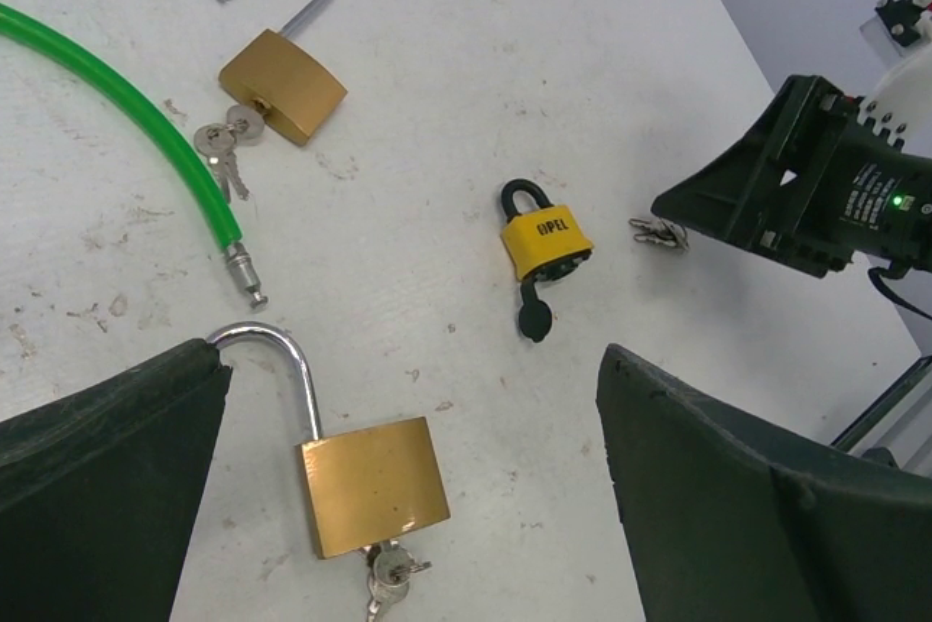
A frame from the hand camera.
Query: Would the gripper have to move left or right to meet the brass padlock near (374, 485)?
Result: left
Query: What is the depth value of the brass padlock near (374, 485)? Answer in m. No need to be exact.
Result: 0.29
